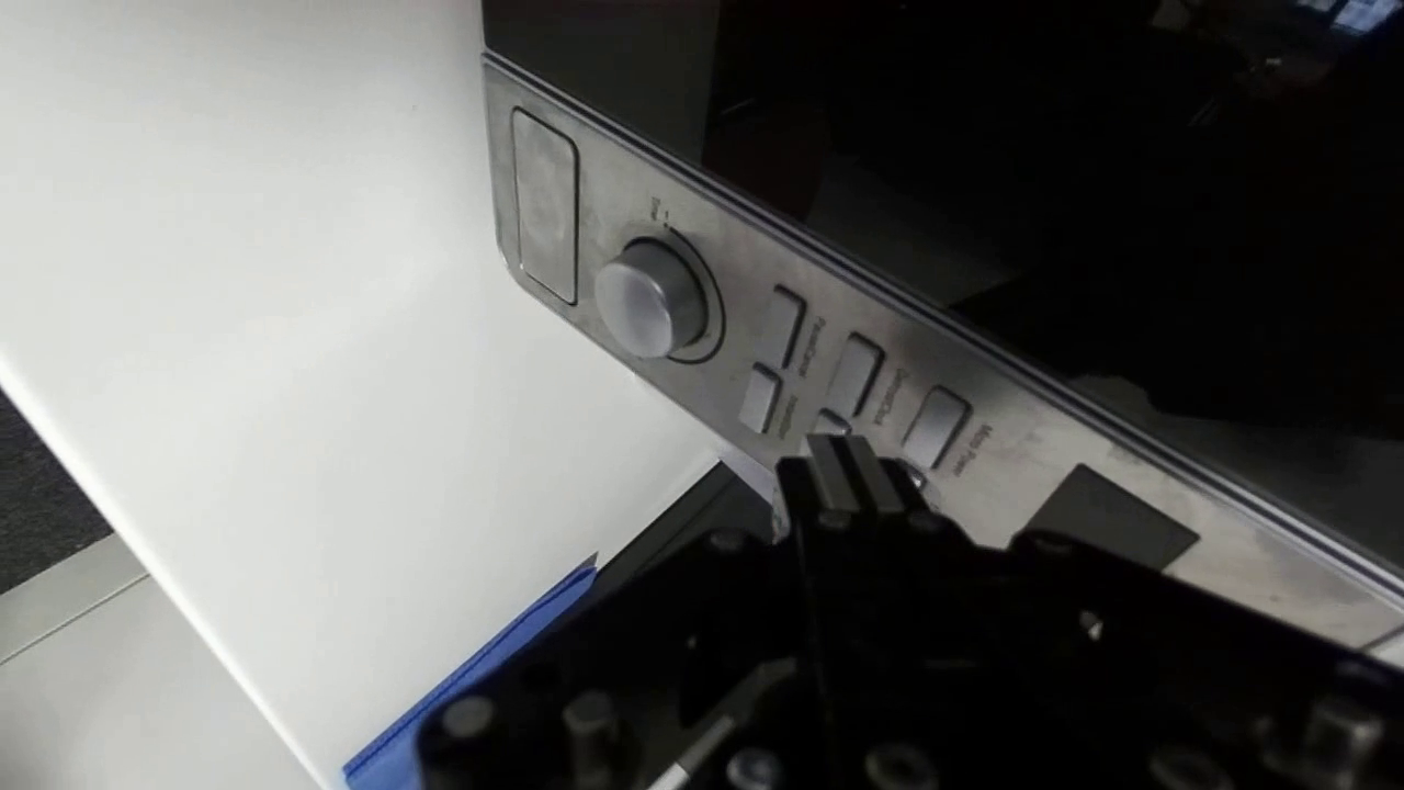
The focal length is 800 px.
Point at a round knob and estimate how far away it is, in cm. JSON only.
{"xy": [649, 302], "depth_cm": 21.6}
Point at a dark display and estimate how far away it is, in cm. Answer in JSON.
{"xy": [1113, 516], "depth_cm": 16.3}
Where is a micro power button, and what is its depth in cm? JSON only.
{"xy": [936, 428], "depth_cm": 18.2}
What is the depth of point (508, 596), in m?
0.496
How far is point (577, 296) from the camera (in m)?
0.261
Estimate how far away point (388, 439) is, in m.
0.315
